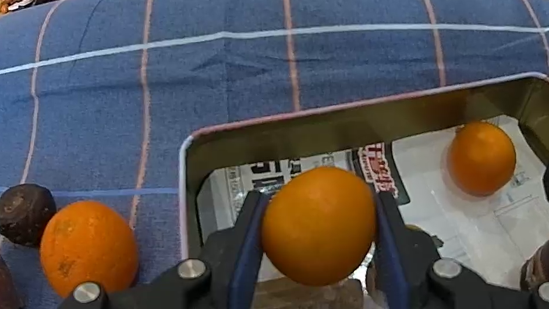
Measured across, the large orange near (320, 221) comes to 3.3 centimeters.
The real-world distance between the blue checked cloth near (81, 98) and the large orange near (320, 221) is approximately 18.1 centimeters.
